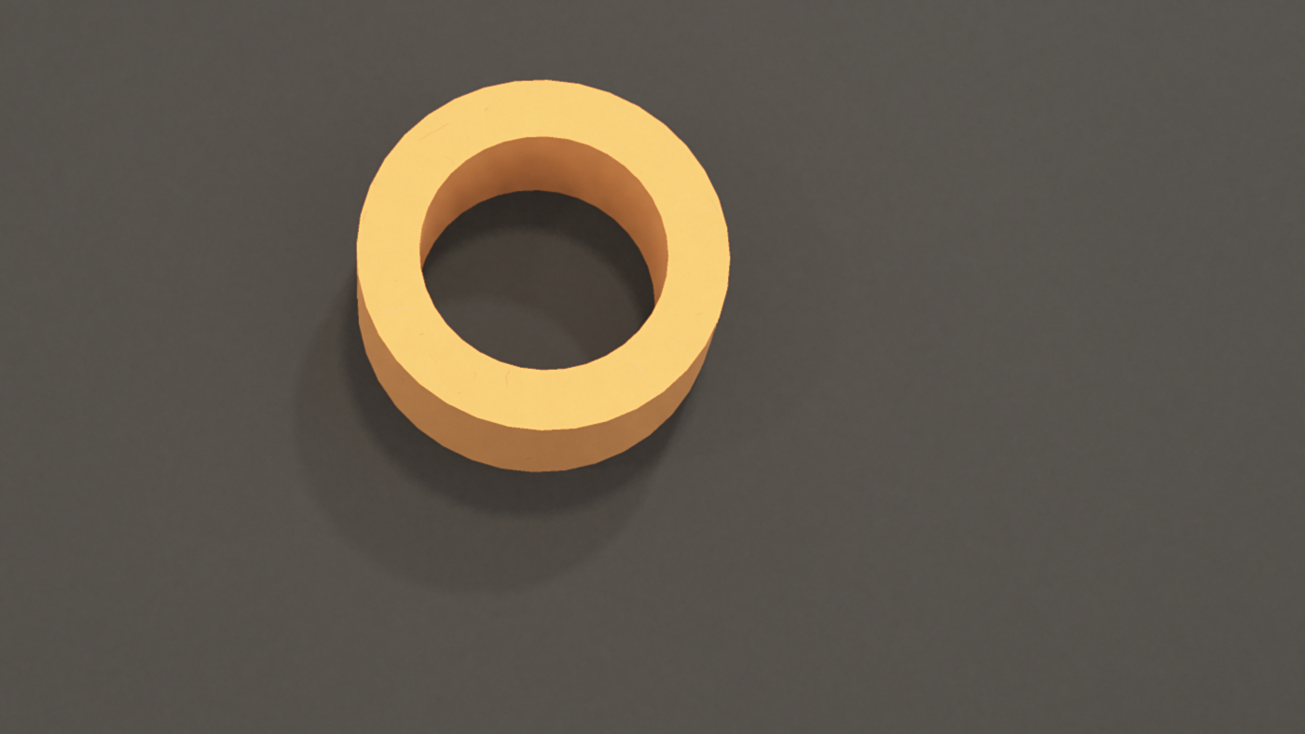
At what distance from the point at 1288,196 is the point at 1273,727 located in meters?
0.08

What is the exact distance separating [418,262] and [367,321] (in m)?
0.01

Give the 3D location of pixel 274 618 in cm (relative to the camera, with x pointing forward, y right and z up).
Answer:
(37.8, -4.9, -3.2)

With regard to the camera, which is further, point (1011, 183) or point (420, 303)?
point (1011, 183)

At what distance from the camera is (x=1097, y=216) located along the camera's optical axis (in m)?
0.41

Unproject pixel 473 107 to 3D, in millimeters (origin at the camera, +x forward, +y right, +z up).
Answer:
(382, -23, 34)

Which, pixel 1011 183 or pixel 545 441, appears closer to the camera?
pixel 545 441

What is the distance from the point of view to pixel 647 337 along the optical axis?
374mm

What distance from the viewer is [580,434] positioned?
0.37 meters

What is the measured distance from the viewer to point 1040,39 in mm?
413

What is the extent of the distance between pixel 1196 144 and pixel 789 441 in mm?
73

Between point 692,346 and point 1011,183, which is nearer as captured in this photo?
point 692,346

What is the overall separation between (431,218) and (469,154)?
0.034 ft

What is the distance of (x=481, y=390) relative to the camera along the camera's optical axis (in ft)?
1.21

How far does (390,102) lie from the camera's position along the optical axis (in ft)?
1.32

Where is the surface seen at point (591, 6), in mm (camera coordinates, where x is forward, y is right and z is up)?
(408, -9, 50)

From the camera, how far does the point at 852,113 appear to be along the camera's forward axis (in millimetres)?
407

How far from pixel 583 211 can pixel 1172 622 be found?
0.10 meters

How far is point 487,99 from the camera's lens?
382 mm

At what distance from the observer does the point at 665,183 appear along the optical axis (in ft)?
1.25

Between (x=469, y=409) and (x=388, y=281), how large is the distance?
2.0cm
